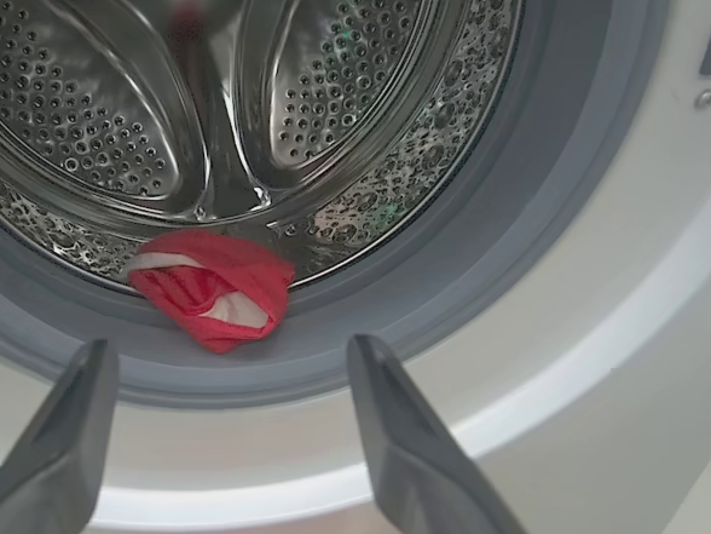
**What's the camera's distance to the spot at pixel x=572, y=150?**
~269 millimeters

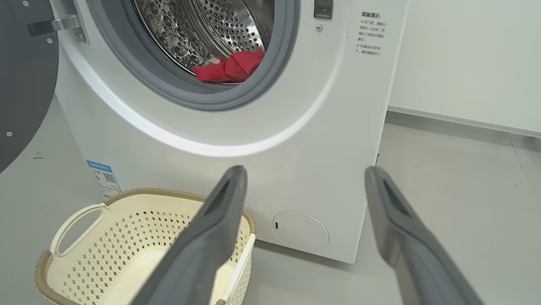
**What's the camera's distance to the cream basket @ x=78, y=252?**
~470 millimeters

